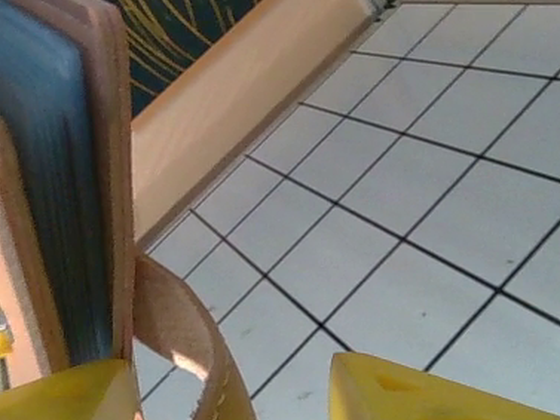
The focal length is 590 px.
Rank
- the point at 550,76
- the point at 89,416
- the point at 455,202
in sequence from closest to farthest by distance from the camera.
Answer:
the point at 89,416
the point at 455,202
the point at 550,76

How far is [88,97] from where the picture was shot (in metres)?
0.072

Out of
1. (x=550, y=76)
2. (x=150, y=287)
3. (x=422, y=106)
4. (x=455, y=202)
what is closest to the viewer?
(x=150, y=287)

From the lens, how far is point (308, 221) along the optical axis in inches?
23.52

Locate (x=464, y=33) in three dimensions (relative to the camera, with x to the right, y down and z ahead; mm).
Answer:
(204, -198, 667)

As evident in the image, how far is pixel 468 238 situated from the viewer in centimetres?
47.5

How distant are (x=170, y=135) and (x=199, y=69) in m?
0.100

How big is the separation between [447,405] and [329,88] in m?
0.705

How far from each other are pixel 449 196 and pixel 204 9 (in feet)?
1.415

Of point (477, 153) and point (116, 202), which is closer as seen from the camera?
point (116, 202)

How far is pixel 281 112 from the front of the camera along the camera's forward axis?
0.789 m

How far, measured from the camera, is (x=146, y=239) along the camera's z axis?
77.1 centimetres

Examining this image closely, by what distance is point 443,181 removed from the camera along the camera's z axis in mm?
531

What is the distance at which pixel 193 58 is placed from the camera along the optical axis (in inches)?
30.63

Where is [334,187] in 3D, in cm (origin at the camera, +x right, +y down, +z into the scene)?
(5.5, -2.4, 61.2)

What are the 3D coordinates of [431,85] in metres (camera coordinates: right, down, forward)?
(0.160, -0.133, 0.637)

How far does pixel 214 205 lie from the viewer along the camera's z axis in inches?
28.44

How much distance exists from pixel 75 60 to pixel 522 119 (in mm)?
517

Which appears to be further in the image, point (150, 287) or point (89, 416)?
point (150, 287)

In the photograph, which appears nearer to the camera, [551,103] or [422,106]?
[551,103]

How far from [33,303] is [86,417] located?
0.054ft

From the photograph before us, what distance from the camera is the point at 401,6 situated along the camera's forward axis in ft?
2.604
